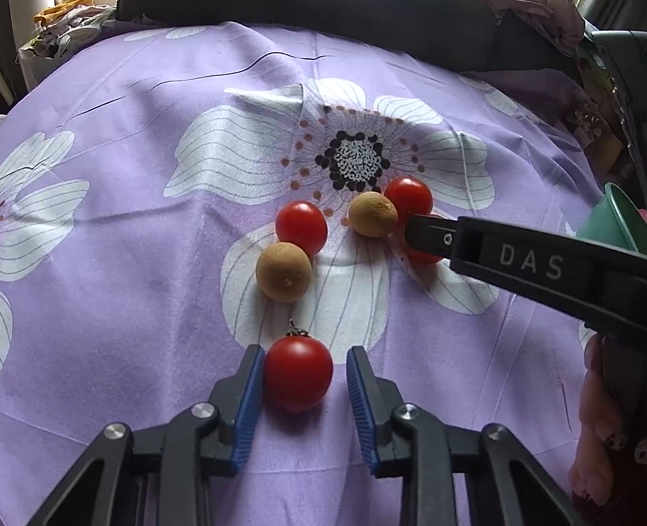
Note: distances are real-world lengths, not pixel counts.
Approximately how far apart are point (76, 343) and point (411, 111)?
0.275m

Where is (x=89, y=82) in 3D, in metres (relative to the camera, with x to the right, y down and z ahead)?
(-0.253, -0.206, 0.208)

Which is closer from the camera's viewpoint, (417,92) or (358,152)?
(358,152)

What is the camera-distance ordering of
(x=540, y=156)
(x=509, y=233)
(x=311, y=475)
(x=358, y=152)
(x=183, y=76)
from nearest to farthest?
(x=509, y=233)
(x=311, y=475)
(x=358, y=152)
(x=183, y=76)
(x=540, y=156)

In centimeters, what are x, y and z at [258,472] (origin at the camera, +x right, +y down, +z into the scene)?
(-2.3, 7.5, 8.7)

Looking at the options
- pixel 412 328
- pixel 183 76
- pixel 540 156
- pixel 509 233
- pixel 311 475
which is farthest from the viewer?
pixel 540 156

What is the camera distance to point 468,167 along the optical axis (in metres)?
0.209

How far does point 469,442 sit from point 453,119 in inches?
12.54

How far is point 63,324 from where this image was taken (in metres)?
0.102

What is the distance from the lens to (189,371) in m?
0.090

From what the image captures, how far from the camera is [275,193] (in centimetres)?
16.3

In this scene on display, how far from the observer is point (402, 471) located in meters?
0.064

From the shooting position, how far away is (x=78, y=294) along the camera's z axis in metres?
0.111

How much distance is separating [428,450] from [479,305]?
0.120 metres

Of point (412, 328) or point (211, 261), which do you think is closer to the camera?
point (211, 261)

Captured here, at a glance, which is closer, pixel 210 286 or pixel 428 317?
pixel 210 286

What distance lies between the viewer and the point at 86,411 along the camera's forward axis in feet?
0.270

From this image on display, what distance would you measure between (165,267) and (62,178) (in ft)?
0.456

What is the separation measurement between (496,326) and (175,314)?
0.539 ft

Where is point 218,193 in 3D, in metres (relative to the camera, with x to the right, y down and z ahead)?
(-0.049, -0.033, 0.134)

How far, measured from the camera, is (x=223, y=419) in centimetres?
7.2

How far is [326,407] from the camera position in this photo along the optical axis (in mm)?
112

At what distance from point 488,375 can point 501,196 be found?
0.143m
